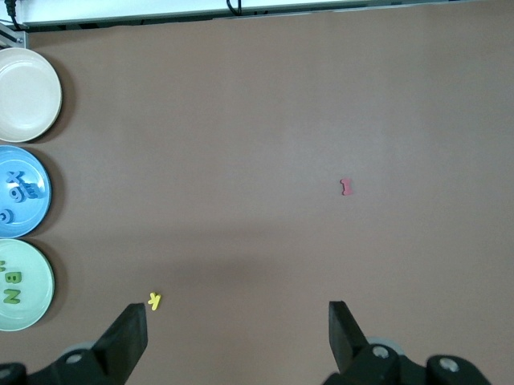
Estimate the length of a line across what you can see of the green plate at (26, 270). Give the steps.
Physical size ≈ 17.7 cm
Opposite edges: (27, 244), (27, 326)
Size in pixels = 326 - 244 = 82 px
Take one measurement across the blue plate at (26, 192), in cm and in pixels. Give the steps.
Physical size ≈ 17.7 cm
Opposite edges: (25, 150), (25, 233)
Size in pixels = 233 - 150 = 83 px
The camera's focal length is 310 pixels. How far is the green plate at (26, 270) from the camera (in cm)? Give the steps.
Distance from the camera = focal length × physical size / size in pixels = 310 × 17.7 / 82 = 66.9 cm
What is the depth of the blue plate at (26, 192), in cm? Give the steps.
Distance from the camera = focal length × physical size / size in pixels = 310 × 17.7 / 83 = 66.1 cm
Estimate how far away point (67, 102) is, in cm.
66.2
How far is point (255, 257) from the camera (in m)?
0.637
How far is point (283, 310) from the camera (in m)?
0.634
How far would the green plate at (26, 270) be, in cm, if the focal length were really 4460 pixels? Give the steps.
Distance from the camera = focal length × physical size / size in pixels = 4460 × 17.7 / 82 = 962.7 cm
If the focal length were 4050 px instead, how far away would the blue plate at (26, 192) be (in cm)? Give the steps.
Distance from the camera = focal length × physical size / size in pixels = 4050 × 17.7 / 83 = 863.7 cm
